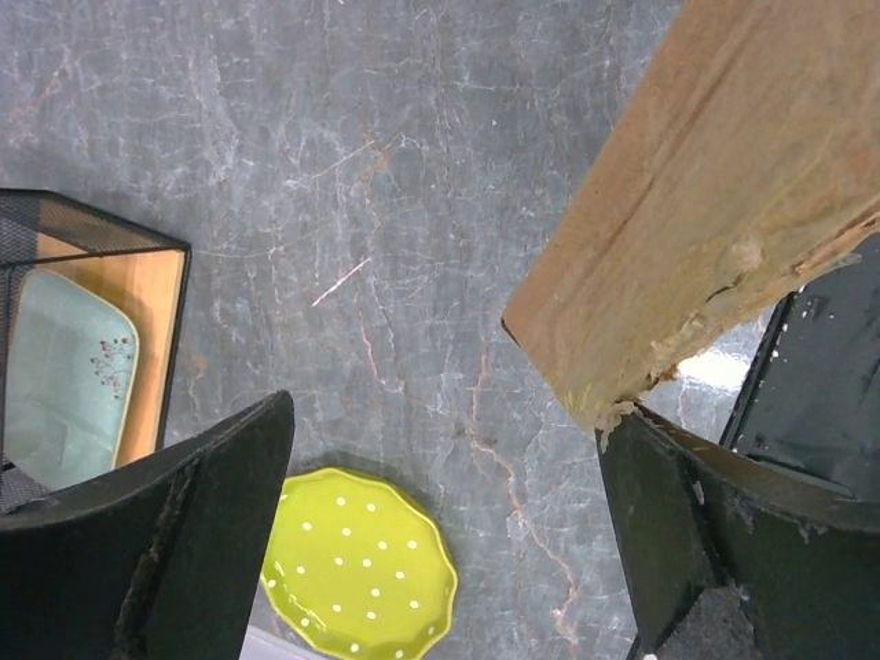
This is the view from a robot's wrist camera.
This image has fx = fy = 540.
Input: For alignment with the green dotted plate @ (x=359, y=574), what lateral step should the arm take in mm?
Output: Left by 78 millimetres
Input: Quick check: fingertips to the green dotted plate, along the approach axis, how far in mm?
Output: 61 millimetres
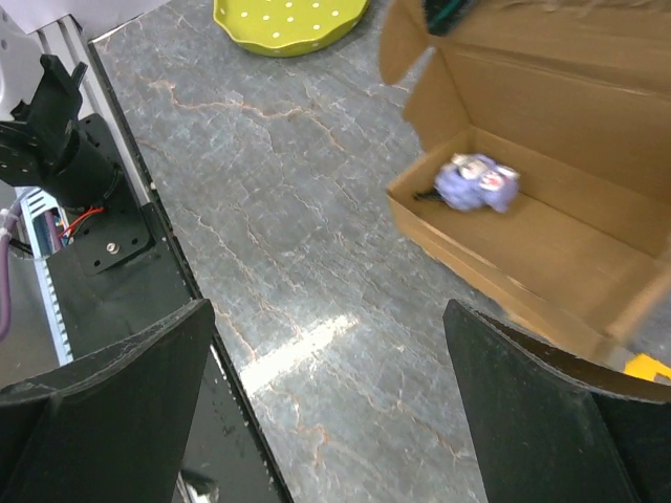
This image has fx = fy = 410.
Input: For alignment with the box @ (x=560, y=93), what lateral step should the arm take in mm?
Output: Right by 128 millimetres
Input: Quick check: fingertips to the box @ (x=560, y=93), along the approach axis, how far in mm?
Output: 131 millimetres
